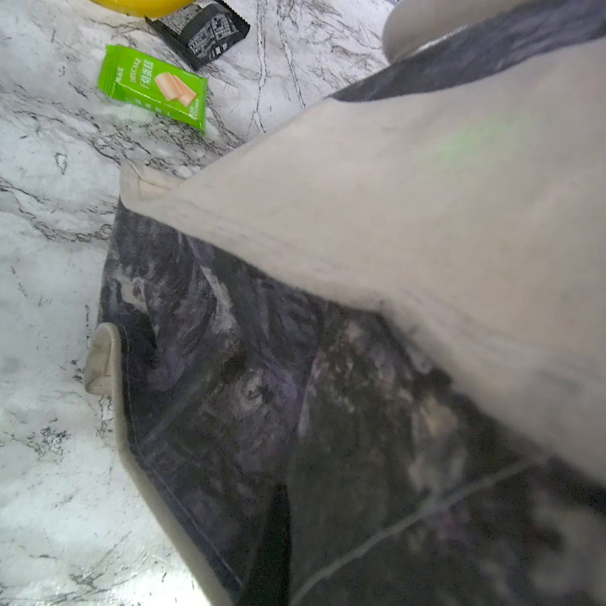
The breadth of the green packet near [140, 81] is about 41 mm.
From the lens, the black packet near [204, 28] is about 292 mm away.
Measured from the camera, the green packet near [140, 81] is 265 mm away.
The vector from the black packet near [204, 28] to the green packet near [140, 81] has a length of 79 mm.
